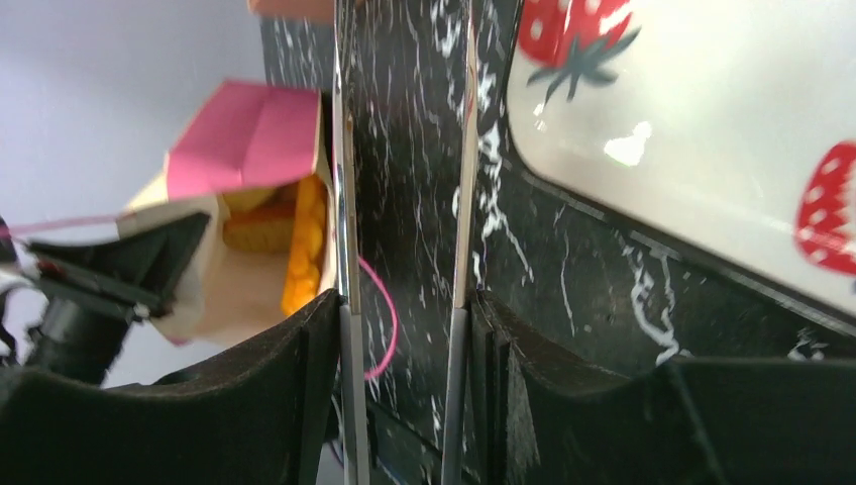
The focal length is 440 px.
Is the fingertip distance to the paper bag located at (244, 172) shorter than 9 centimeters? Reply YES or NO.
NO
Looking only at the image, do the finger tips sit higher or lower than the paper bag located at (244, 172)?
lower
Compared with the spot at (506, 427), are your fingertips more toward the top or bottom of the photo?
top
